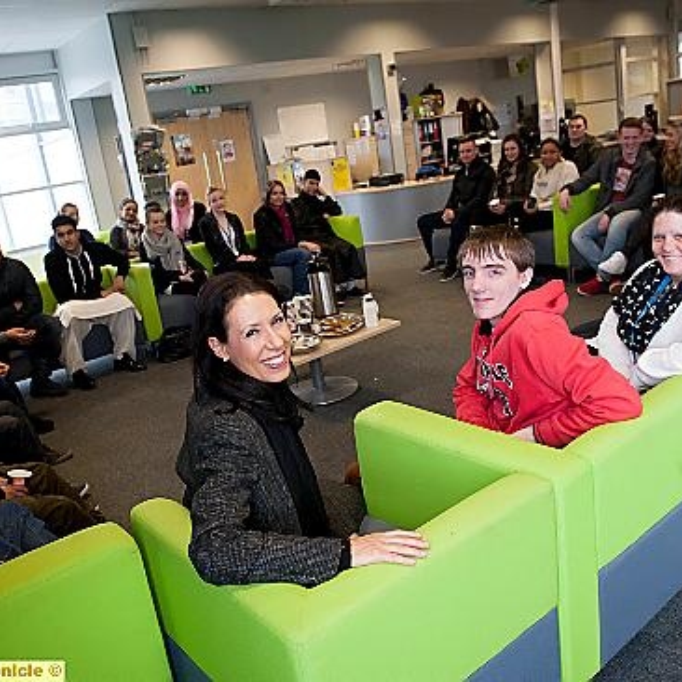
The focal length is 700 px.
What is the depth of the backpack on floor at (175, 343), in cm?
550.8
